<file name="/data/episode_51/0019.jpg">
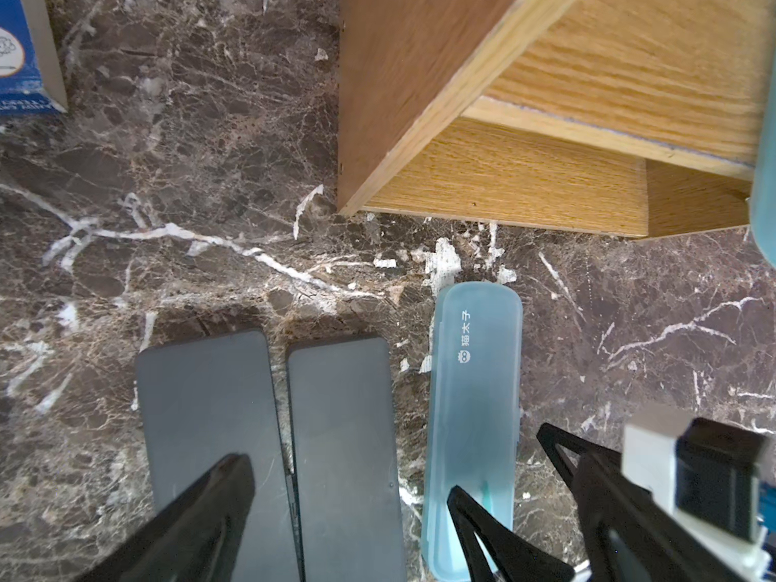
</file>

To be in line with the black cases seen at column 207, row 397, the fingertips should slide 4.6 inches left.
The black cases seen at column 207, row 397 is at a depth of 7.8 inches.
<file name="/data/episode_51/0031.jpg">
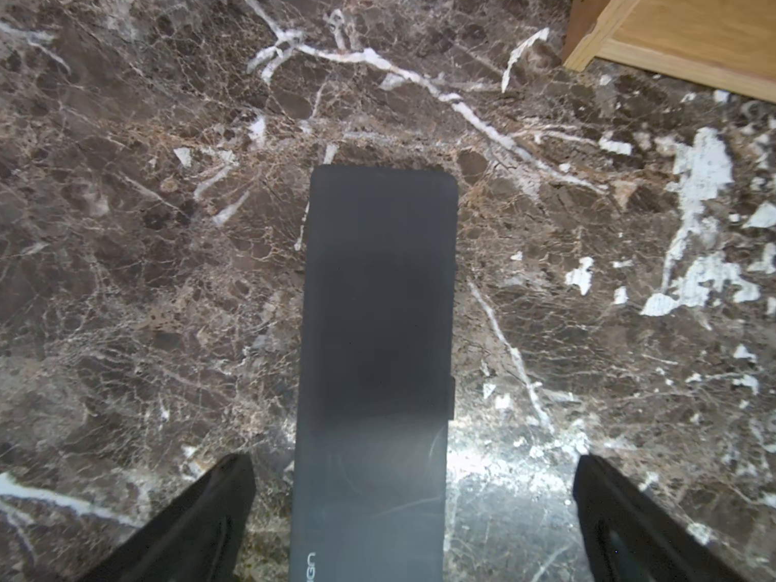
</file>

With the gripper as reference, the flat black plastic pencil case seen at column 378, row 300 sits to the left.
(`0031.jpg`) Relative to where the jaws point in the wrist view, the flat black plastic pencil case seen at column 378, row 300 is 0.4 inches up.
